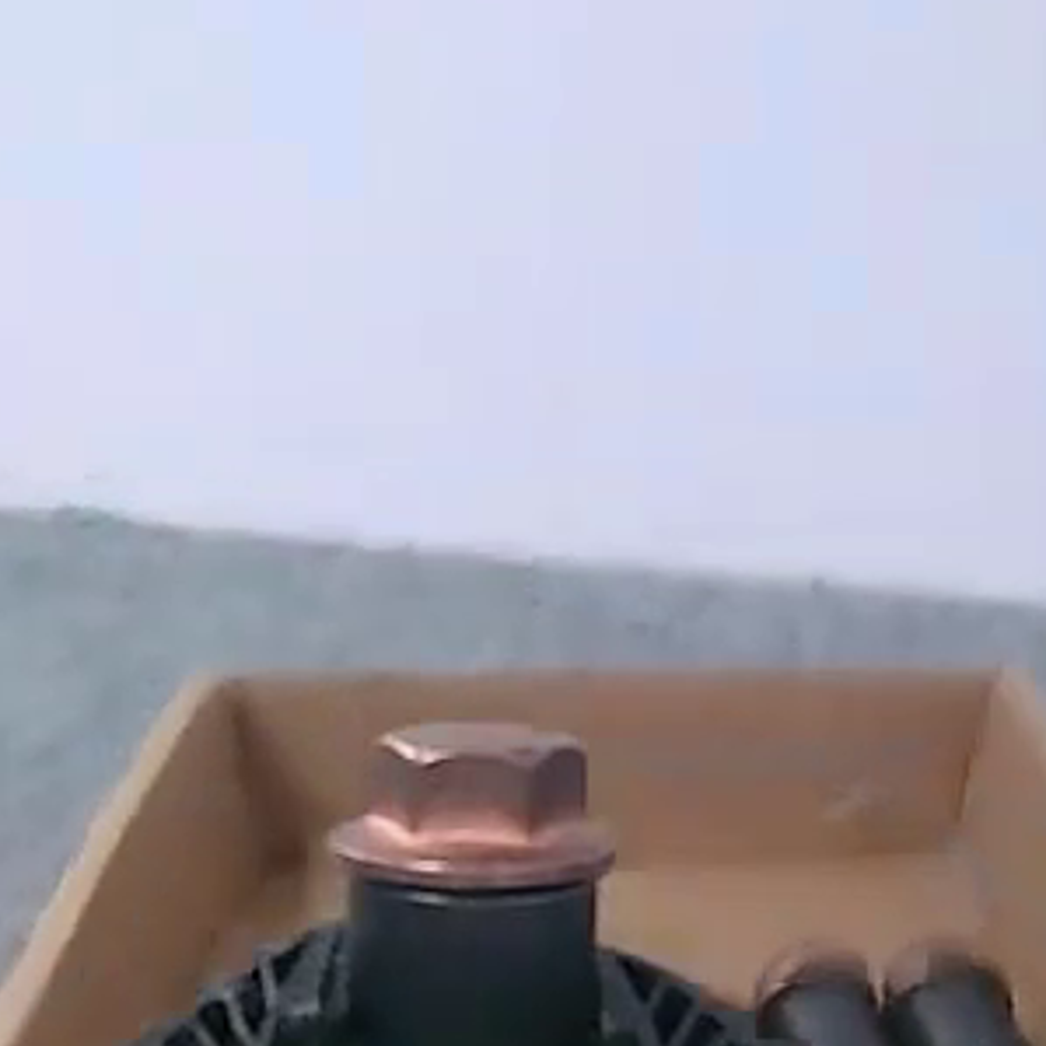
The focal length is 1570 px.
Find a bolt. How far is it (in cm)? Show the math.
Location: (467, 809)
Opposite edges: (369, 804), (589, 804)
Size in pixels = 589 − 369 = 220 px
Real size ≈ 1.7 cm
Distance from the camera = focal length × real size / size in pixels = 1570 × 1.7 / 220 = 12.1 cm
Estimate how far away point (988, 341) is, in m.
0.392
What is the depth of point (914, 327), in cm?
39.5
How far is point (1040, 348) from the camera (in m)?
0.389
